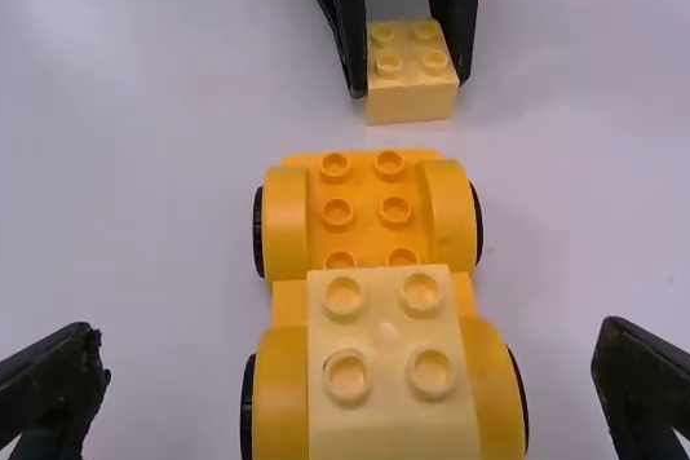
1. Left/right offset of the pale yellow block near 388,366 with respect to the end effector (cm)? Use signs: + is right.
0.8
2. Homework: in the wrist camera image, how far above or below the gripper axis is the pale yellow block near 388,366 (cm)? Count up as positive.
-0.7
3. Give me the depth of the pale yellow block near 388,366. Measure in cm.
10.0
